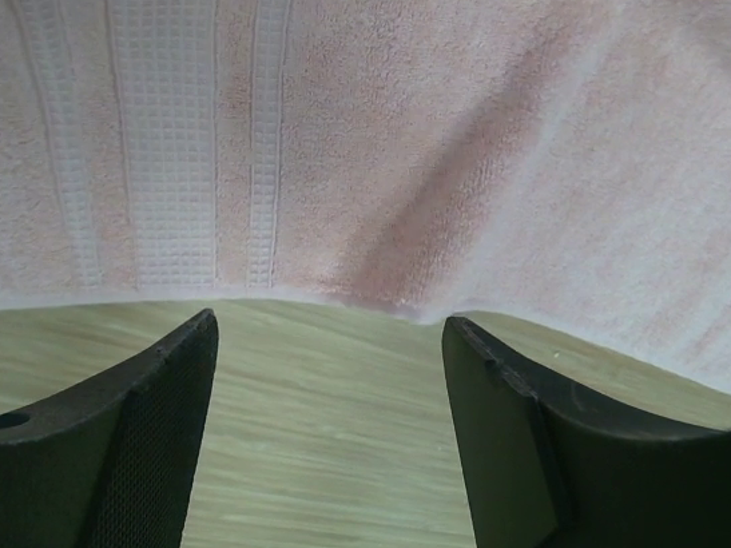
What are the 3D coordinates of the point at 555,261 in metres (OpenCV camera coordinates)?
(0.087, -0.006, 0.244)

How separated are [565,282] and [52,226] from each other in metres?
0.219

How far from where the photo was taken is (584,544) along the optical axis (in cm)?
7.3

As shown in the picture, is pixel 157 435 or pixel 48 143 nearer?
pixel 157 435

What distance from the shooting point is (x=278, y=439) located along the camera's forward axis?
0.836 ft

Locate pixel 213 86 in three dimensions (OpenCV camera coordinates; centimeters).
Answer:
(-5.1, -6.2, 17.0)

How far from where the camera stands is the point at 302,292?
0.715ft

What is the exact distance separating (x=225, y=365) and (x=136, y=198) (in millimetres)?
82

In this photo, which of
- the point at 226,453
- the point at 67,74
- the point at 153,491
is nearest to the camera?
the point at 153,491

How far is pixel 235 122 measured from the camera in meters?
0.178

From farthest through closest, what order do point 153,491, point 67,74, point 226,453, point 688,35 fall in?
point 226,453
point 688,35
point 67,74
point 153,491

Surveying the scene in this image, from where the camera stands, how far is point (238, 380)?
231mm

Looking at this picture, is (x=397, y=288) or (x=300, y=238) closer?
(x=300, y=238)

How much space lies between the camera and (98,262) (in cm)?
18.9

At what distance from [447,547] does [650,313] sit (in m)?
0.190

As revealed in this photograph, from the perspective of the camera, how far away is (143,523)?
91 mm

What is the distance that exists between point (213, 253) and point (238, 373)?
0.197 feet

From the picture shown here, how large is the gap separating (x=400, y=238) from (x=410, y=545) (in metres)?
0.213

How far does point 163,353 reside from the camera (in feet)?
0.361

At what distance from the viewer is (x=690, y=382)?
317 mm

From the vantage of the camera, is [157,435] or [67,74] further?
[67,74]

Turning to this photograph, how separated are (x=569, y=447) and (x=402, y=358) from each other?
0.179m

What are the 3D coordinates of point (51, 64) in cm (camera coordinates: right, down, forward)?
(-9.7, -6.4, 15.5)
